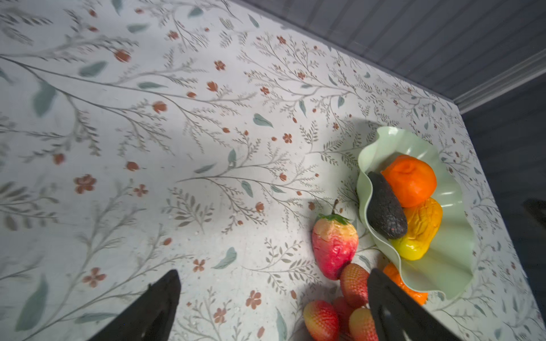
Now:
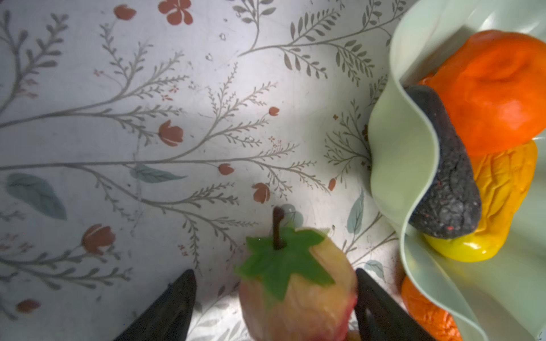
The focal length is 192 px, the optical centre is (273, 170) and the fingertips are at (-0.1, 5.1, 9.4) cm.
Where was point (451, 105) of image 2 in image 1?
[391, 182]
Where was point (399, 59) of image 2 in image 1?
[362, 161]
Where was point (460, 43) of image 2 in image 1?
[397, 157]
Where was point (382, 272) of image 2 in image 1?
[369, 264]
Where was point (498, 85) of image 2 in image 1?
[405, 174]
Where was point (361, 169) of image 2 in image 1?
[354, 207]
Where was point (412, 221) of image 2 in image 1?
[377, 227]
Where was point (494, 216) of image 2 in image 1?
[420, 234]
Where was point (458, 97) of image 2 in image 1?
[392, 178]
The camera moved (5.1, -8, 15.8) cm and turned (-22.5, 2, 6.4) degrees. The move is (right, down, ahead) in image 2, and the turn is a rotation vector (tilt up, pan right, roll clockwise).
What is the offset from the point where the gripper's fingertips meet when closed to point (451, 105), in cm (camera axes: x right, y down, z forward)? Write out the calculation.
In image 1: (391, 182)
Lens distortion: small
Corrected for the turn = (391, 182) rotated by (22.5, -2, -6.4) degrees = (386, 91)
Disparity in x = 386 - 451 = -65 px
Pixels from centre = 386 - 273 = 113 px
Depth = (focal length * move right - pixels from centre * move ahead) / disparity = (192 * 5.1 - 113 * 15.8) / (-65) = (979.2 - 1785.4) / (-65) = -806.2 / (-65) = 12.4 cm
Right of the camera ~ 11.6 cm
Down from the camera ~ -4.0 cm
Offset = (right, down, depth) - fingertips = (11.6, -4.0, 12.4) - (-0.1, 5.1, 9.4) = (11.7, -9.1, 3.0) cm
Would closing now pinch that exact spot? no
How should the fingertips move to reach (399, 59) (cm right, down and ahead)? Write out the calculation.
In image 1: (362, 161)
Lens distortion: small, but non-square pixels can throw off triangulation
Depth by eye ~ 8.4 cm
Right of the camera ~ 5.5 cm
Down from the camera ~ -4.6 cm
Offset = (right, down, depth) - fingertips = (5.5, -4.6, 8.4) - (-0.1, 5.1, 9.4) = (5.6, -9.7, -1.0) cm
Would closing now pinch that exact spot? no
